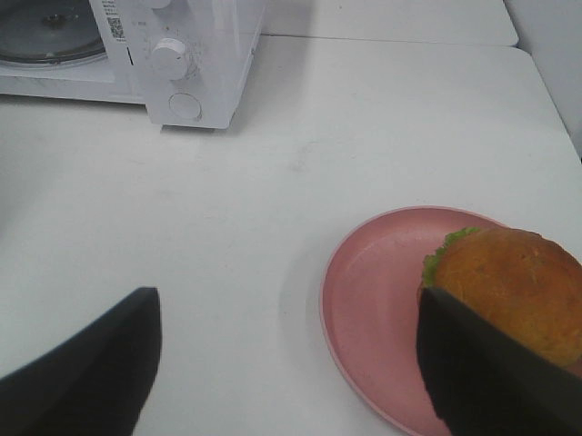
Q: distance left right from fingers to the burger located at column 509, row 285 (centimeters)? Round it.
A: right 14
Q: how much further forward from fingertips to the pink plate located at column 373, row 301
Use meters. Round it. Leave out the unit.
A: 0.22
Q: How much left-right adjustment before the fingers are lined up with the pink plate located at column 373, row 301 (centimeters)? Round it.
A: right 7
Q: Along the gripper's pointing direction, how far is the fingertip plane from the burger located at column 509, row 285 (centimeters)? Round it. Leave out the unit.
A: 14
